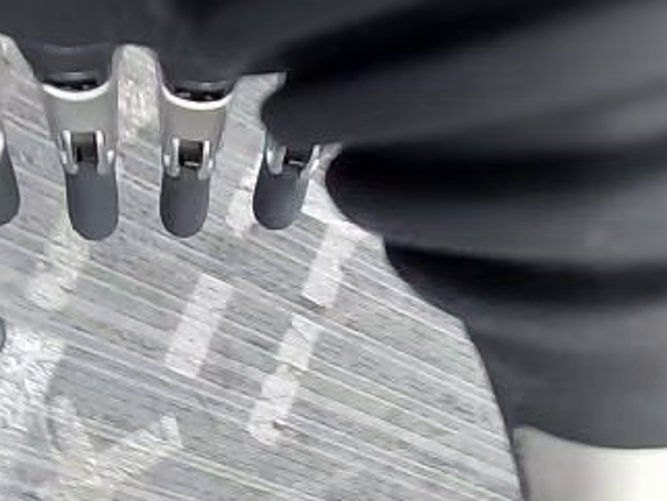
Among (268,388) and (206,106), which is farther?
(268,388)

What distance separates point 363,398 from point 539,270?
2.285ft

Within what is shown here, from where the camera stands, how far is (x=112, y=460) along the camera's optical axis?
613 mm

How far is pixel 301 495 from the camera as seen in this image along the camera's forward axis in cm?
71.7

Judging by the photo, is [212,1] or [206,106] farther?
[206,106]

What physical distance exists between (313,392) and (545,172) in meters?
0.68

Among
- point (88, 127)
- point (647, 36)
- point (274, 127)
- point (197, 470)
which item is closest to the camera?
point (647, 36)

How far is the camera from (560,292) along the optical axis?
0.250ft

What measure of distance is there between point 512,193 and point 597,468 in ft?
0.19

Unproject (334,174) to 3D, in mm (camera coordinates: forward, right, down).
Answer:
(89, 0, -10)

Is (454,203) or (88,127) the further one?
(88,127)

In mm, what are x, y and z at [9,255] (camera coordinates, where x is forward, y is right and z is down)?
(556, -303, 4)

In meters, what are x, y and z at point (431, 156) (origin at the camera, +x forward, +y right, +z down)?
(0.073, 0.011, -0.010)

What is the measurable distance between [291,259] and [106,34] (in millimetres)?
613

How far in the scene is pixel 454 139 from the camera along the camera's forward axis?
0.07 metres

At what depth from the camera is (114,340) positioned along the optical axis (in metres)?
0.61

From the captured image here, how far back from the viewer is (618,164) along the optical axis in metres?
0.07

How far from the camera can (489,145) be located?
6.7 centimetres

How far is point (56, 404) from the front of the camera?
0.58 metres

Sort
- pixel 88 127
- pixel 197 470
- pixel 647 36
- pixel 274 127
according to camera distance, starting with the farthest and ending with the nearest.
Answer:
pixel 197 470, pixel 88 127, pixel 274 127, pixel 647 36

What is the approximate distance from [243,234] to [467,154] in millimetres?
606

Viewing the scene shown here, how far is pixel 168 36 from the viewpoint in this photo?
0.249 ft

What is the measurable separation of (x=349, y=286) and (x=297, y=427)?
6.82 inches
